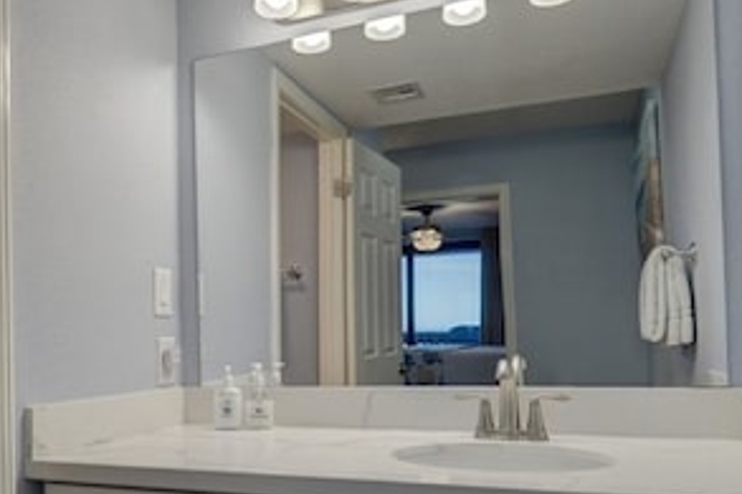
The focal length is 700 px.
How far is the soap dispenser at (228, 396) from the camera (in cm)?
170.0
